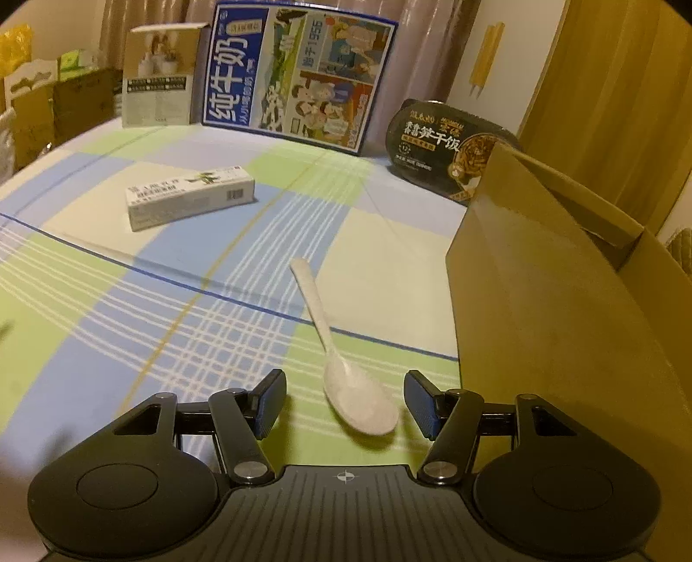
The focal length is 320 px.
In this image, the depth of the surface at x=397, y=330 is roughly 0.226 metres.
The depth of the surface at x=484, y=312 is 0.193 metres.
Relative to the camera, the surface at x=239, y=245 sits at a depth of 0.254 metres.
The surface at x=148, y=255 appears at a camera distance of 0.223 metres.
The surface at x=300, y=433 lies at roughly 0.158 metres from the camera.
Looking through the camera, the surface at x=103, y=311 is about 0.175 metres away.
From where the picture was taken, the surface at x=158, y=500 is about 0.042 metres away.
